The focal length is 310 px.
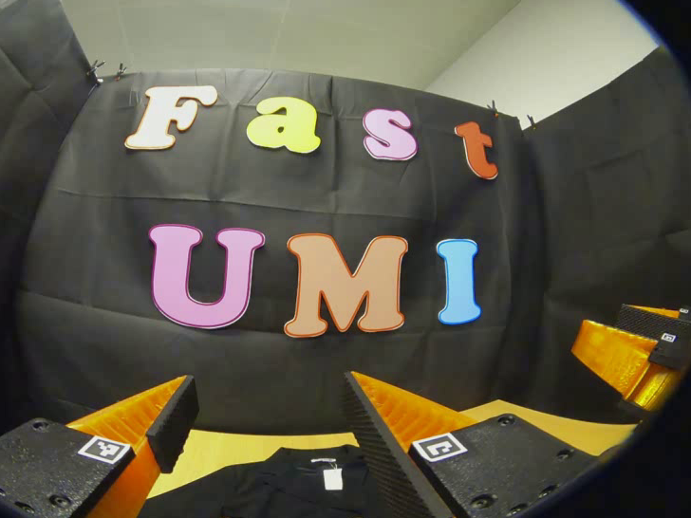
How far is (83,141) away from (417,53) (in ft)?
7.76

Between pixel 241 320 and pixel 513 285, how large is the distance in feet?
2.85

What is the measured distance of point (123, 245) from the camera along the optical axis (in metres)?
0.63

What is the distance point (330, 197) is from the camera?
812mm

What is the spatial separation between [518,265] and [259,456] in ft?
3.28

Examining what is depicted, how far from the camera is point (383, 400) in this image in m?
0.13

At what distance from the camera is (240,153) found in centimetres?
76.3

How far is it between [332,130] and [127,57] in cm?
203.4

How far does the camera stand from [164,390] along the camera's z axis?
0.12 metres

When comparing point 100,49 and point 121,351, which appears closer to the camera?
point 121,351

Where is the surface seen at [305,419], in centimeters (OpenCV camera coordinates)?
(-7.5, 48.0, 68.3)

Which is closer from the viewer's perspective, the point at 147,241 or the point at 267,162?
the point at 147,241

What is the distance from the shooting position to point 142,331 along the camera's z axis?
0.60 metres

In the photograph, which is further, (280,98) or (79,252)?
(280,98)

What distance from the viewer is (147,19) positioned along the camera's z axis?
103.0 centimetres

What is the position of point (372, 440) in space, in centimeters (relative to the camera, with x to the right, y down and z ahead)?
(1.7, 8.4, 10.3)

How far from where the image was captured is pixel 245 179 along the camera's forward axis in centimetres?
75.3
